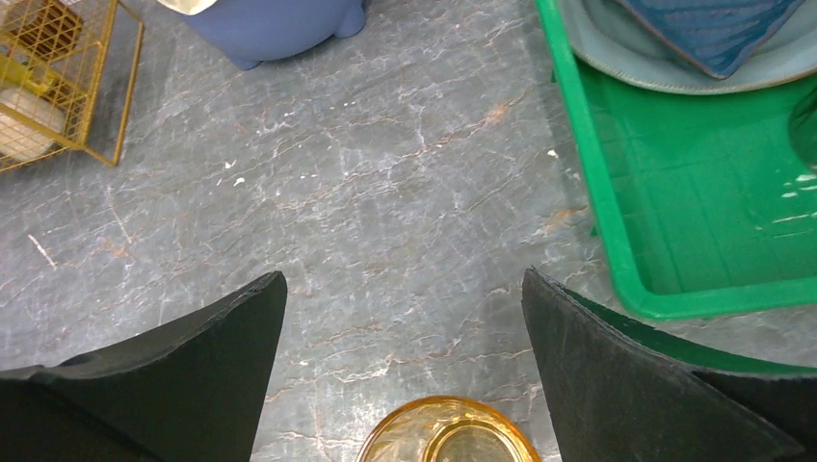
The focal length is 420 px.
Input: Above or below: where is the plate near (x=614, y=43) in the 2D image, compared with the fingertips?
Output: above
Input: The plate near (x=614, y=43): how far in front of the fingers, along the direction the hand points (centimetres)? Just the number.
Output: 21.0
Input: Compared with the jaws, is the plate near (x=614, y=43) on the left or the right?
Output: right
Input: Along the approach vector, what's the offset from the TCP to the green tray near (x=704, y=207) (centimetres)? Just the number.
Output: 9.3
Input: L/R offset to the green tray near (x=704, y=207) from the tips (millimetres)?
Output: right 188
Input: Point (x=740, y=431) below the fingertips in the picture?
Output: yes
